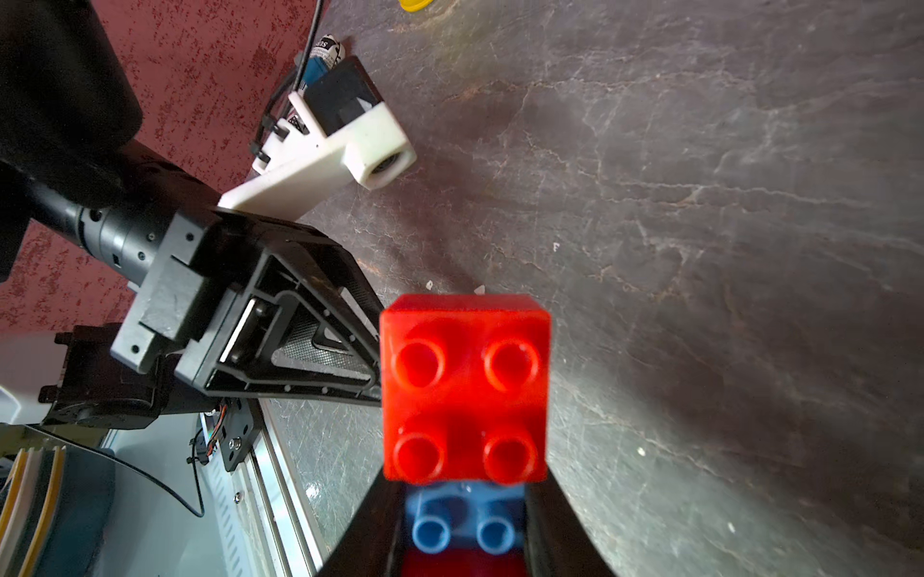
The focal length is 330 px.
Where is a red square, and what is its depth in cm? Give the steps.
Position in the image: (463, 345)
Edges: (382, 389), (547, 389)
Size in pixels = 547 - 382 = 165 px
Real size ≈ 3.1 cm
Depth = focal length × real size / size in pixels = 330 × 3.1 / 165 = 6.2 cm
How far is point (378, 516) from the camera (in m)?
0.068
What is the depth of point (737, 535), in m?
0.136
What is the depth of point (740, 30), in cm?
17.5
